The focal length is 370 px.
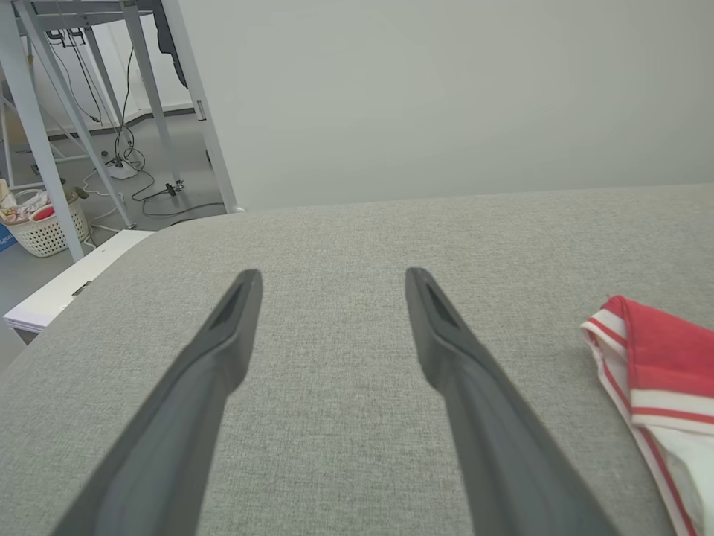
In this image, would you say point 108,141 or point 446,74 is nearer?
point 446,74

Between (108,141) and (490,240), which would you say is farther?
(108,141)

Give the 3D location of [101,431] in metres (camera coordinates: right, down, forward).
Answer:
(-0.165, 0.106, 0.218)

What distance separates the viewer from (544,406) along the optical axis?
209mm

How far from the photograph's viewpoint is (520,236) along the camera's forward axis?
34.1 cm

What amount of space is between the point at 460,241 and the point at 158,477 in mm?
321

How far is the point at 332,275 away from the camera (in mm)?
319

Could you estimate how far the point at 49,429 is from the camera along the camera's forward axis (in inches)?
8.70

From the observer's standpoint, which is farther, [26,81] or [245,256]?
[26,81]

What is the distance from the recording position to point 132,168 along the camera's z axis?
71.06 inches

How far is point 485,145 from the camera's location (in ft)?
2.025

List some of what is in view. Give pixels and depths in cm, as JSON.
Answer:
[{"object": "white basket", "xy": [41, 223], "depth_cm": 112.4}, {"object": "garment", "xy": [683, 372], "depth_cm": 19.2}]

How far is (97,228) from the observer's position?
1302 mm

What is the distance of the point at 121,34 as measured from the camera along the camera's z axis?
7.597 ft

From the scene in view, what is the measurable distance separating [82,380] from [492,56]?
63.5cm

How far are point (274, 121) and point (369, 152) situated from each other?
17.9 centimetres

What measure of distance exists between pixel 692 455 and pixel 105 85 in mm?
2815

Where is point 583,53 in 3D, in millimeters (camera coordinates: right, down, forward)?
(321, -304, 524)
